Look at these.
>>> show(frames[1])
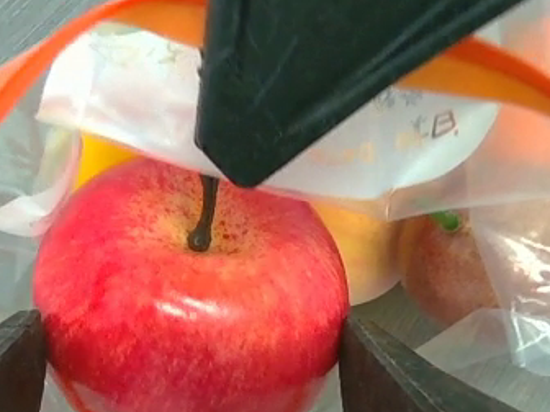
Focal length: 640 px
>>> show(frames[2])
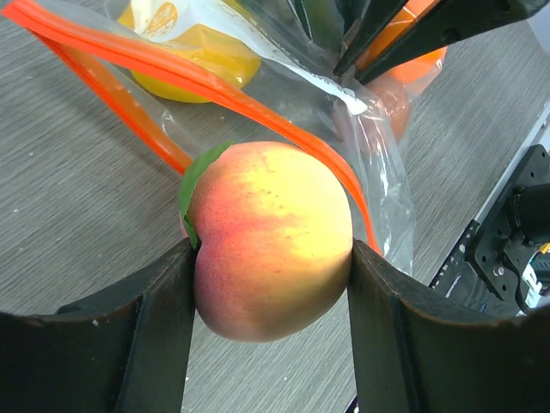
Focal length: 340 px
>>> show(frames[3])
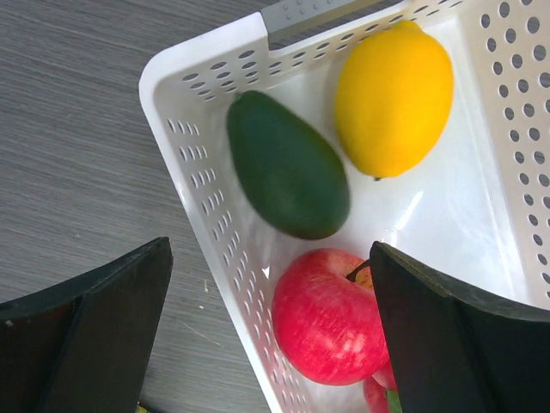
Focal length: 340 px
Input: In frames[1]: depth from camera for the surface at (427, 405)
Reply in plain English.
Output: The distance from the camera to the surface at (427, 405) comes out to 9.4 cm.
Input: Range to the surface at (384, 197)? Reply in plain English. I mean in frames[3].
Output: The distance between the lens and the surface at (384, 197) is 24.4 cm.
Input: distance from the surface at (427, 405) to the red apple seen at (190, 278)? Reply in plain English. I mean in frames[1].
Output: The distance of the surface at (427, 405) from the red apple seen at (190, 278) is about 4.8 cm.
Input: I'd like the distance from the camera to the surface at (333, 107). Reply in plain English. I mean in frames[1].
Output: The distance from the camera to the surface at (333, 107) comes out to 9.4 cm.
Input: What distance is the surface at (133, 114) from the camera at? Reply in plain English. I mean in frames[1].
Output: Seen from the camera, the surface at (133, 114) lies at a depth of 11.5 cm.
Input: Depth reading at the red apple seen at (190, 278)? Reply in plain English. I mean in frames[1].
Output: Measured from the camera, the red apple seen at (190, 278) is 11.9 cm away.
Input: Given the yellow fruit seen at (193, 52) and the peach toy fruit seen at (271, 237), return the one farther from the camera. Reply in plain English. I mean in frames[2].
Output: Between the yellow fruit seen at (193, 52) and the peach toy fruit seen at (271, 237), the object deeper in the scene is the yellow fruit.
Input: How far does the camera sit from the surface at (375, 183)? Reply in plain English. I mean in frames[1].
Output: From the lens, the surface at (375, 183) is about 11.5 cm away.
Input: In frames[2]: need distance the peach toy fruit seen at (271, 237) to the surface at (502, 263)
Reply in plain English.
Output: The surface at (502, 263) lies at a distance from the peach toy fruit seen at (271, 237) of about 33.8 cm.
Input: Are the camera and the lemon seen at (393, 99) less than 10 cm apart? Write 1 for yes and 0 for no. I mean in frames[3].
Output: 0
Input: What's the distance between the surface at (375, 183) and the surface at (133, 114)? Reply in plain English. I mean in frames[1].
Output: The estimated distance from the surface at (133, 114) to the surface at (375, 183) is 4.4 cm.
